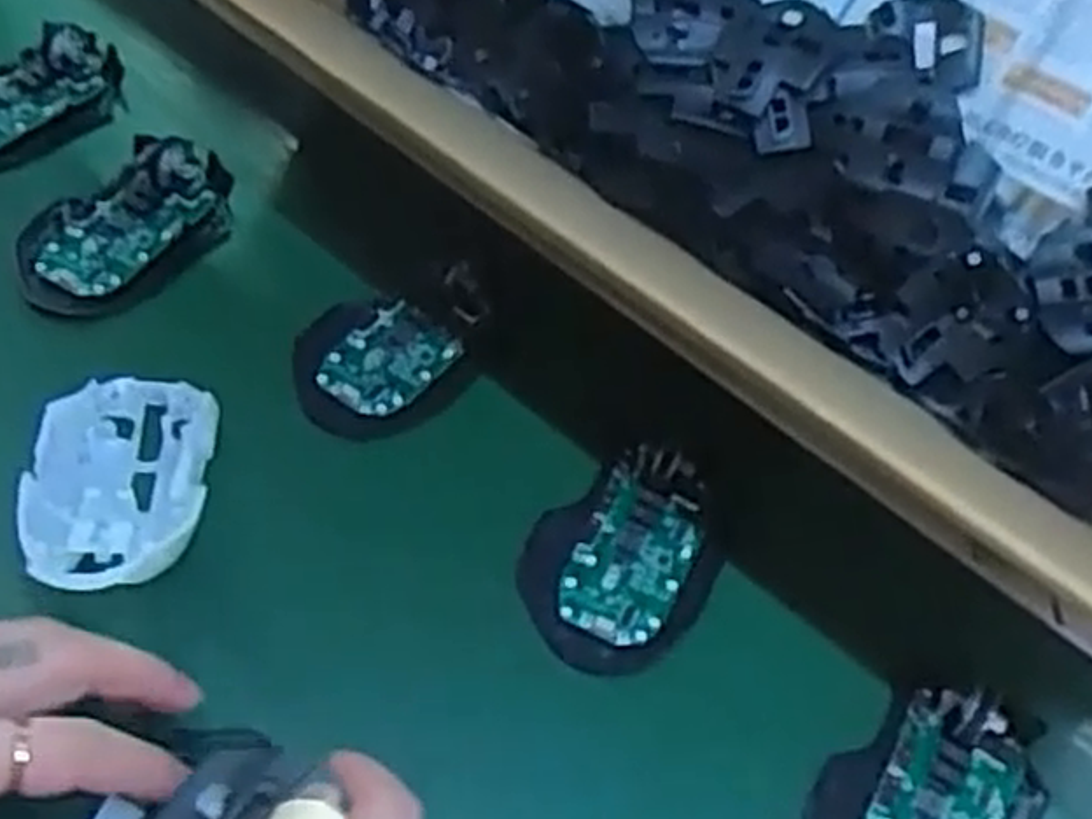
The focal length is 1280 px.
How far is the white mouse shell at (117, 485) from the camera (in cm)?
51.8
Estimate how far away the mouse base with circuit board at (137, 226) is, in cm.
63.4
